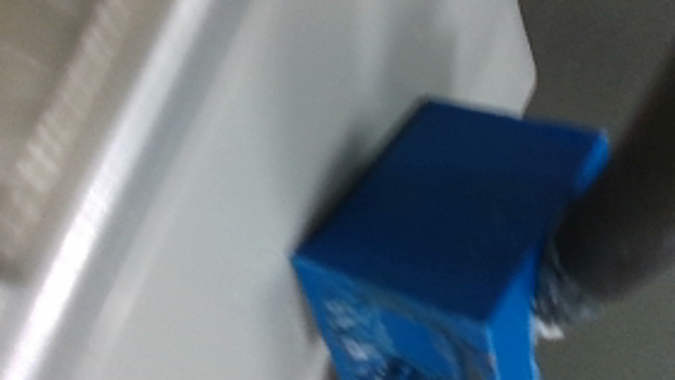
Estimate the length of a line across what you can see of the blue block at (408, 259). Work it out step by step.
Real size ≈ 4.0 cm
Opposite edges: (313, 237), (534, 290)
Apparent size = √((534 - 313)² + (290 - 237)²) = 227 px
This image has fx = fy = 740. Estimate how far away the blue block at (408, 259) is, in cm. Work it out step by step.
Depth = focal length · real size / apparent size = 740 · 4.0 / 227 = 13.0 cm
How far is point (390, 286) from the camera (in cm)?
12.3
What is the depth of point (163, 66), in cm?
8.8
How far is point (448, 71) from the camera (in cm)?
16.9
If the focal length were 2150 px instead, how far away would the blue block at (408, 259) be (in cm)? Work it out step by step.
Depth = focal length · real size / apparent size = 2150 · 4.0 / 227 = 37.9 cm
